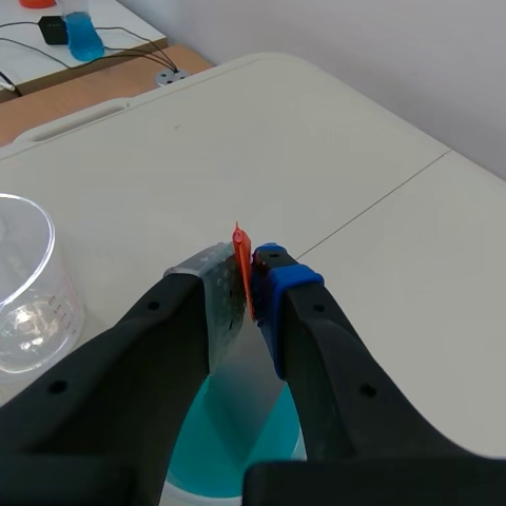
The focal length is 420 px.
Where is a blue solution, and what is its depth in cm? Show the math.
Position in the image: (86, 47)
Opposite edges: (68, 41), (95, 31)
Size in pixels = sqrt((95 - 68)^2 + (41 - 31)^2) = 29 px
Actual size: about 5.8 cm
Distance from the camera = focal length * actual size / size in pixels = 420 * 5.8 / 29 = 84.0 cm
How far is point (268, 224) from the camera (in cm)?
34.5
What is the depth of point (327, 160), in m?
0.40
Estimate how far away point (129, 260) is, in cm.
31.4
